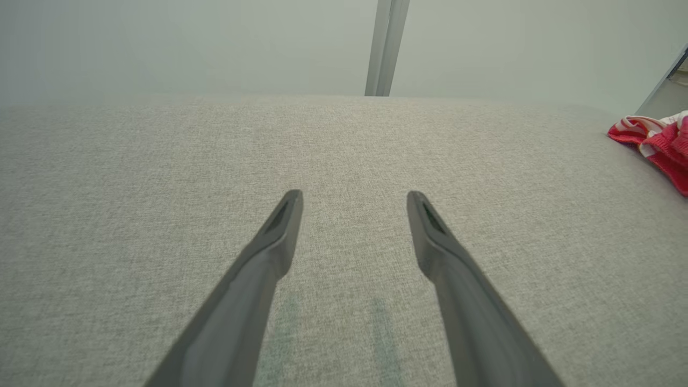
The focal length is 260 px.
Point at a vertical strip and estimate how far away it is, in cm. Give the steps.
Location: (386, 48)
Endpoints: (371, 45), (399, 49)
Span in pixels = √((399 - 371)² + (49 - 45)²) = 28 px
True span ≈ 7.2 cm
Distance from the camera = focal length · true span / span in pixels = 260 · 7.2 / 28 = 66.9 cm
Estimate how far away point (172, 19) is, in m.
0.50
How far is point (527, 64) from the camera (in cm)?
72.2
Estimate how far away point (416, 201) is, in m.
0.10
